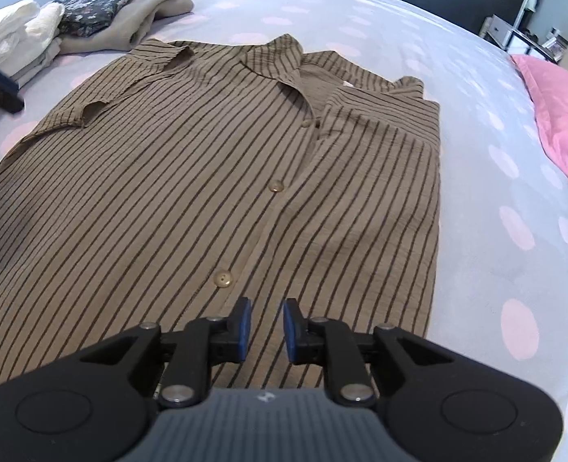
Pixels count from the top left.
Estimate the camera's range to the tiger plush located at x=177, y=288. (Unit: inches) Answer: not in frame
Which is the closer of the two, pixel x=230, y=278 or pixel x=181, y=152? Answer: pixel x=230, y=278
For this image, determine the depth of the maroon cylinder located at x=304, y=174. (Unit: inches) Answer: can't see any maroon cylinder
Locate the bedsheet with one point. Answer: x=488, y=244
